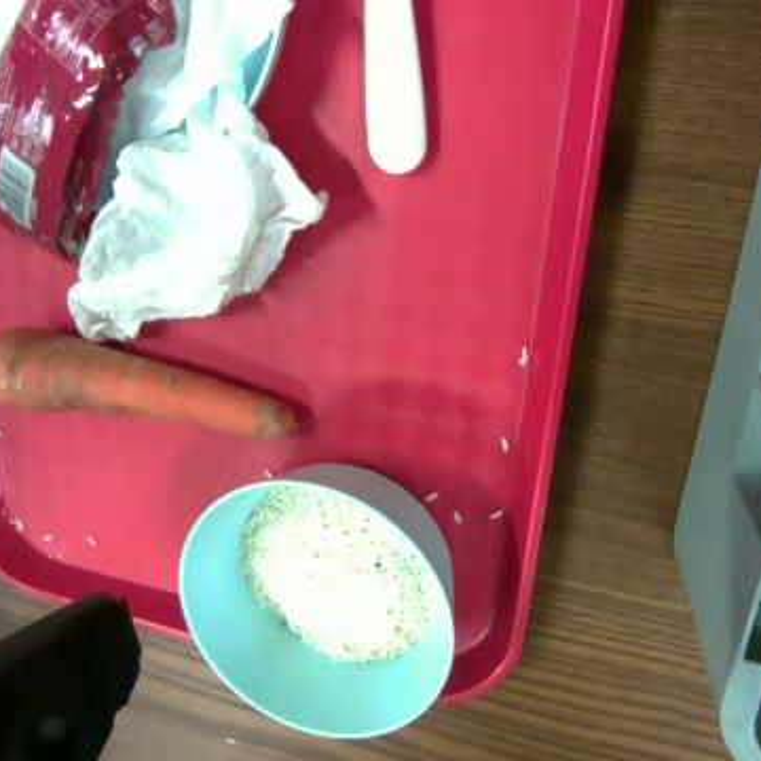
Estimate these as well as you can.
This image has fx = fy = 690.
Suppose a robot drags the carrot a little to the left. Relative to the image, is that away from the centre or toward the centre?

Away from the centre.

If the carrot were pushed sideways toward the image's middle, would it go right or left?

Right.

